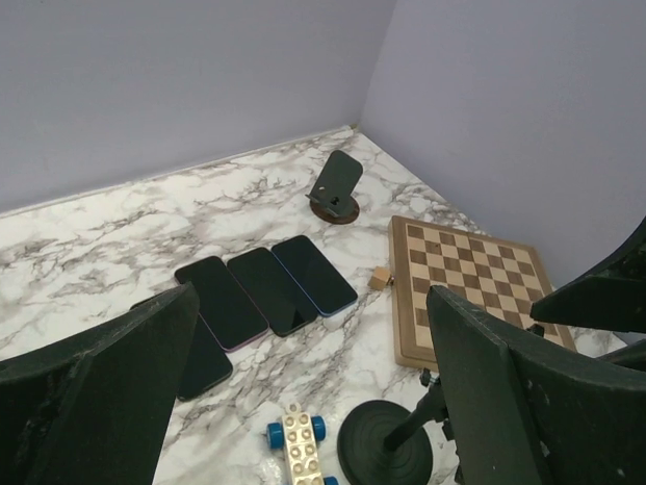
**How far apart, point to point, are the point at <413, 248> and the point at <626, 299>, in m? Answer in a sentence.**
The point at <413, 248> and the point at <626, 299> sit about 0.411 meters from each other.

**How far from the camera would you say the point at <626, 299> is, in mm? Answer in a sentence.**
The point at <626, 299> is at a depth of 284 millimeters.

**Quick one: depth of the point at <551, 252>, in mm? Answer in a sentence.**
Relative to the camera, the point at <551, 252> sits at a depth of 766 millimeters.

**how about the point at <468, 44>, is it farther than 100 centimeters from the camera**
no

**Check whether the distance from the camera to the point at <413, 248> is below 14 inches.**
no

